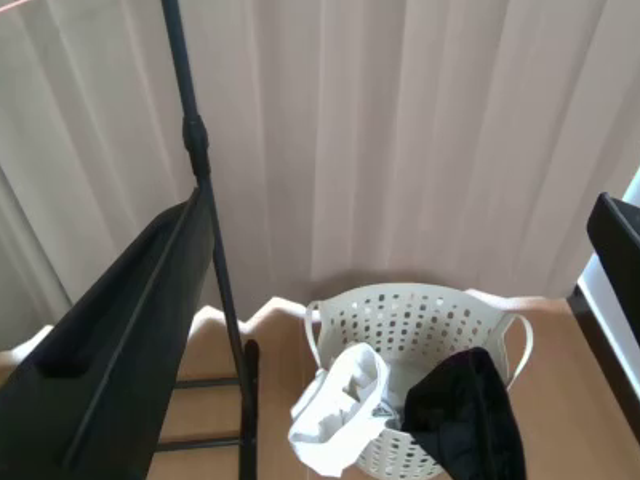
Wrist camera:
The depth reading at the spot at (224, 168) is 1.15 metres.
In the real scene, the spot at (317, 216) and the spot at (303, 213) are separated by 0.04 metres, point to point.
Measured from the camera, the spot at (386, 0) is 0.90 metres away.
